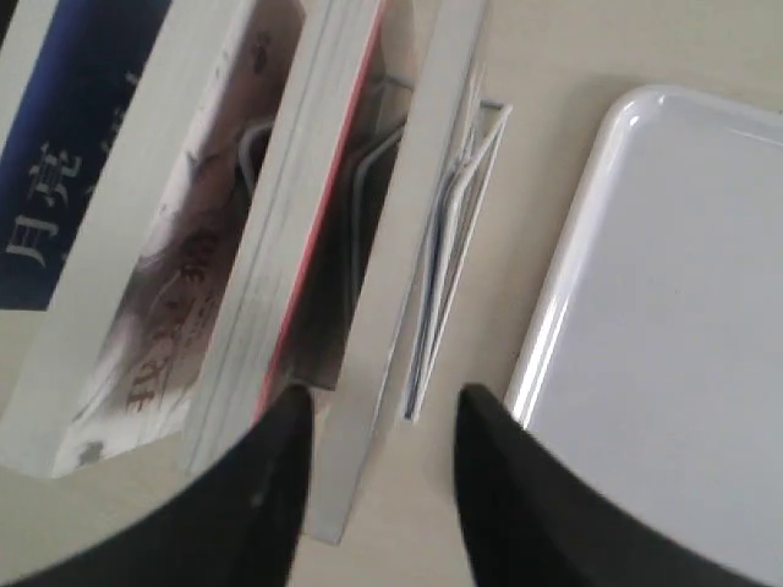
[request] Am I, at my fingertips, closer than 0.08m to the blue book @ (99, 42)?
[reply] nope
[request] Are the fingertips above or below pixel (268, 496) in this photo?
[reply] above
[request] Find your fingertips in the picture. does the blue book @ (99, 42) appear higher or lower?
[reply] higher
